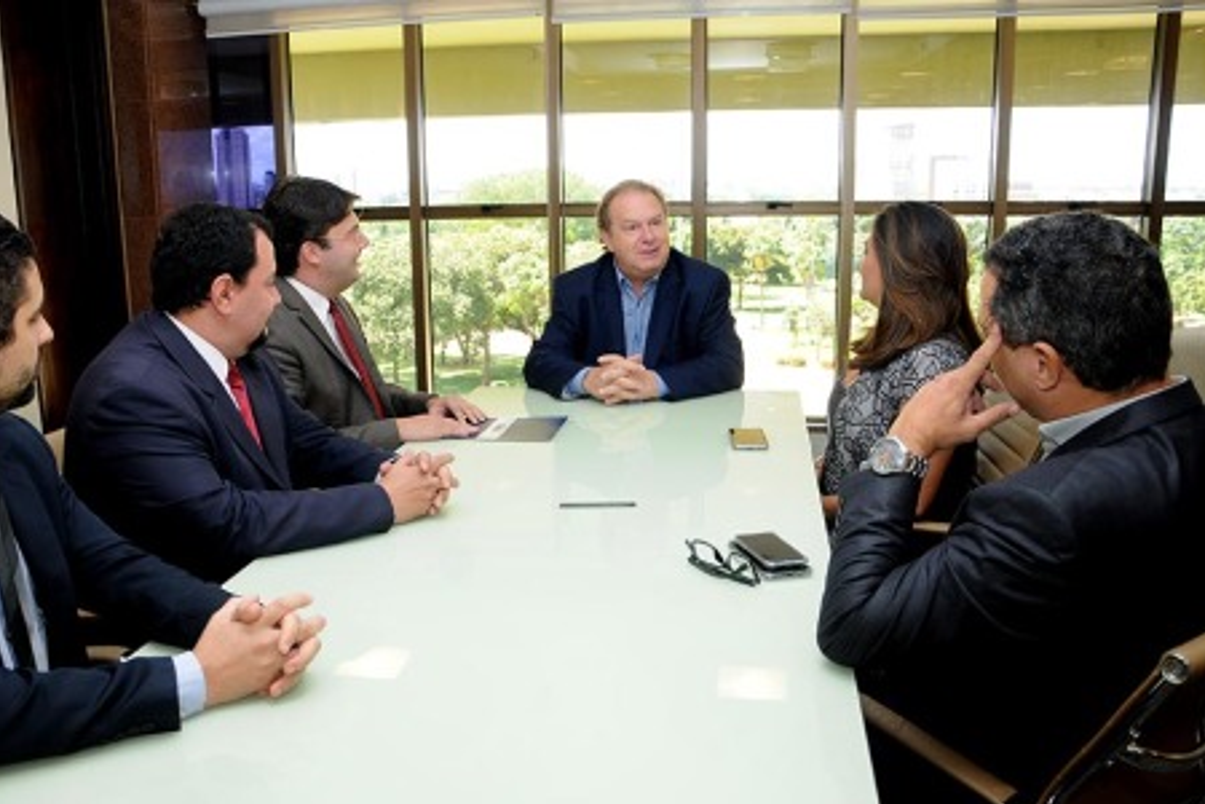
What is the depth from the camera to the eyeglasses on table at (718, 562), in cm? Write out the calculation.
Opposite edges: (687, 554), (760, 576)
True size across the view: about 13.4 cm
Size in the image = sqrt((760 - 687)^2 + (576 - 554)^2) = 76 px
Focal length: about 1100 px
Depth = focal length * true size / size in the image = 1100 * 13.4 / 76 = 193.9 cm
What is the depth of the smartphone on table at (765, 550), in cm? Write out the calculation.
Opposite edges: (730, 543), (810, 568)
True size across the view: about 14.7 cm
Size in the image = sqrt((810 - 730)^2 + (568 - 543)^2) = 84 px
Depth = focal length * true size / size in the image = 1100 * 14.7 / 84 = 192.5 cm
